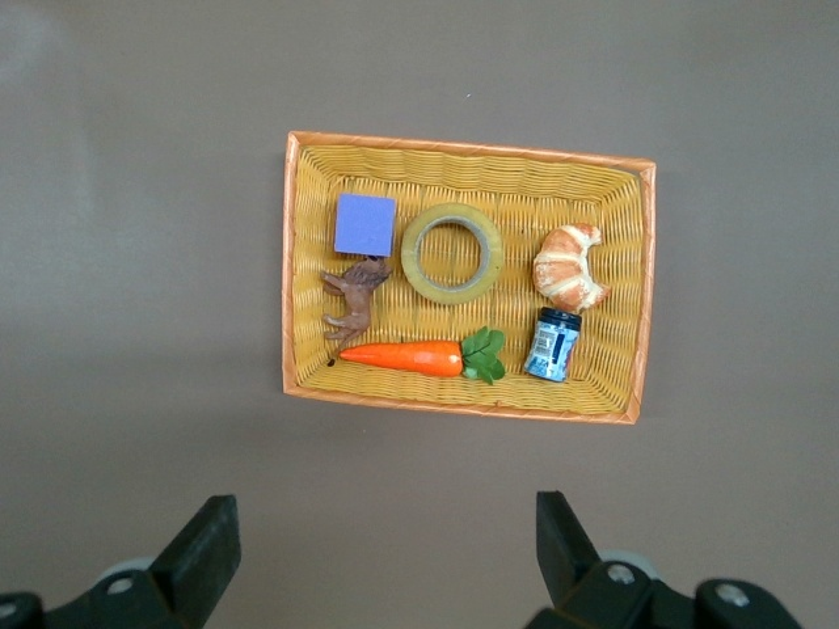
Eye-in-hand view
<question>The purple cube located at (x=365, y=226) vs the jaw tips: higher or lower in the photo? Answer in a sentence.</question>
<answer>In the photo, the purple cube located at (x=365, y=226) appears higher than the jaw tips.</answer>
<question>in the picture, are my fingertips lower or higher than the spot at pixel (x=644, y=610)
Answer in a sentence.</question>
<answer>The fingertips are higher in the picture.</answer>
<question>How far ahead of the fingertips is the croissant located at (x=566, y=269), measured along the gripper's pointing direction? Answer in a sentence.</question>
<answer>The remaining forward travel before the fingers are even with the croissant located at (x=566, y=269) is 39.9 centimeters.</answer>
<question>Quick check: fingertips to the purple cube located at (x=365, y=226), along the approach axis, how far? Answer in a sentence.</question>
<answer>For the fingertips to be even with the purple cube located at (x=365, y=226), the arm must advance 38.4 centimeters.</answer>
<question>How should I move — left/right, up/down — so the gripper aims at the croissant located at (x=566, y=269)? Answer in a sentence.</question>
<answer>The gripper is lined up with the croissant located at (x=566, y=269) once it moves 17.2 centimeters right and 6.6 centimeters up.</answer>
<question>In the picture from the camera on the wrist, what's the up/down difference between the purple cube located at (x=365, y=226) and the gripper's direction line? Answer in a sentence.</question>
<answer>From the hand camera's perspective, the purple cube located at (x=365, y=226) is offset from the gripper centerline by 11.1 centimeters up.</answer>
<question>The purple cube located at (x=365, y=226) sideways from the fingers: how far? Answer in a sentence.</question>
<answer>Measured left/right from the fingertips, the purple cube located at (x=365, y=226) sits 4.6 centimeters left.</answer>
